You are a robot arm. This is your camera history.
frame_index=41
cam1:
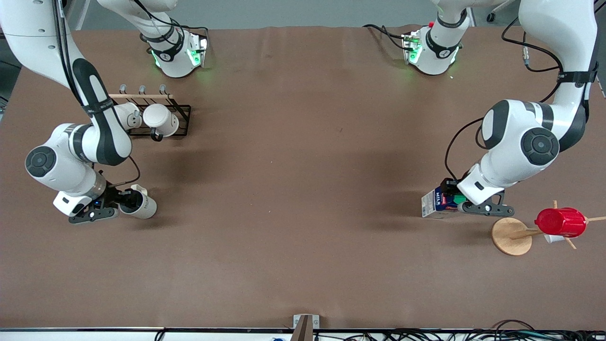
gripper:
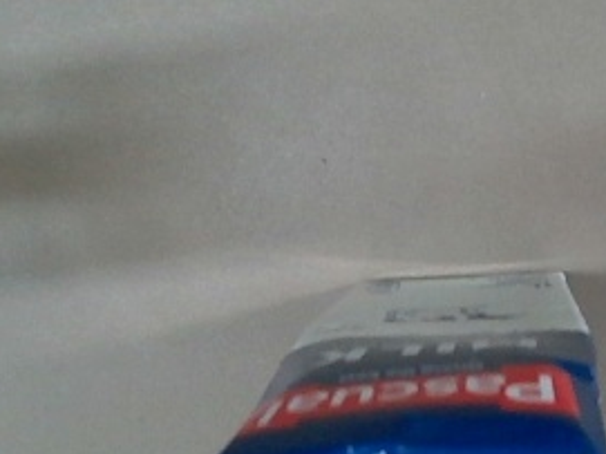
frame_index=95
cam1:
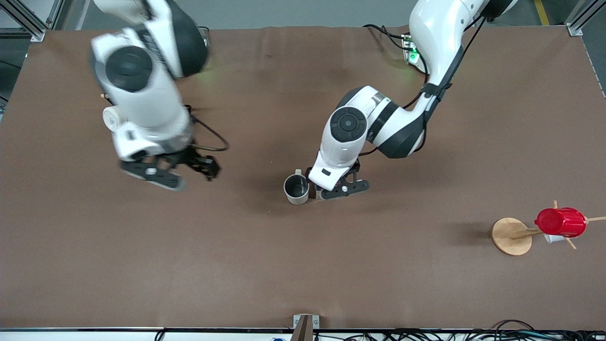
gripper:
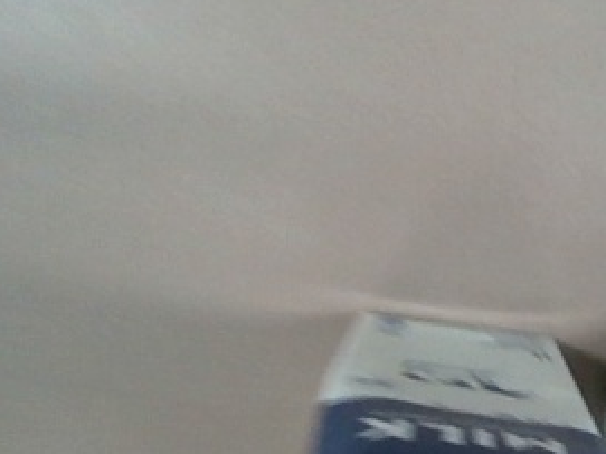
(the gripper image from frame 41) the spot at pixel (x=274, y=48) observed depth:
309 mm
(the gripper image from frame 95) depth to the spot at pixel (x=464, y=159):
311 mm
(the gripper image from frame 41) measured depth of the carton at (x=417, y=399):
141 mm
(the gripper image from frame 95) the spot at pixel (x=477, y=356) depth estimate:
289 mm
